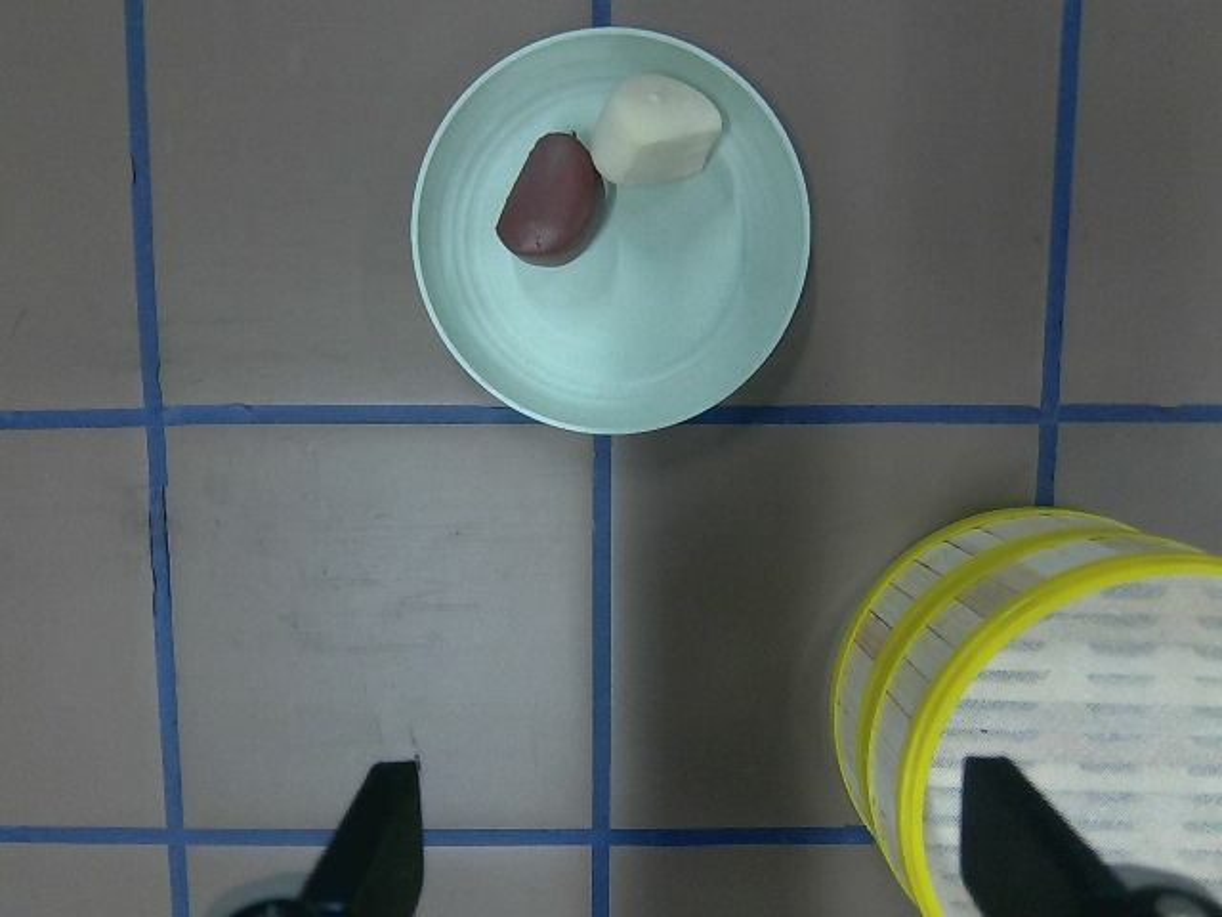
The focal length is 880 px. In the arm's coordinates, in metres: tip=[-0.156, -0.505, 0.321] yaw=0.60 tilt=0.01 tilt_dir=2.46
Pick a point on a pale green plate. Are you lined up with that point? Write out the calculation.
Pale green plate: at (631, 339)
Spot straight below the gripper: (641, 511)
Offset right in the picture ≈ -0.006 m
Offset up in the picture ≈ 0.094 m
Picture right, in the arm's axes = (cos(yaw), sin(yaw)) = (cos(0.60), sin(0.60)) = (0.825, 0.565)
Picture up, in the arm's axes = (-sin(yaw), cos(yaw)) = (-0.565, 0.825)
Move = offset right × picture right + offset up × picture up = -0.006 × (0.825, 0.565) + 0.094 × (-0.565, 0.825) = (-0.058, 0.074) m
New position = tip + move = (-0.156, -0.505) + (-0.058, 0.074) = (-0.214, -0.431) m
Length of the move = √((-0.058)² + 0.074²) = 0.094 m
Lined up (within 0.02 m)? 0.094 ≥ 0.02, so no
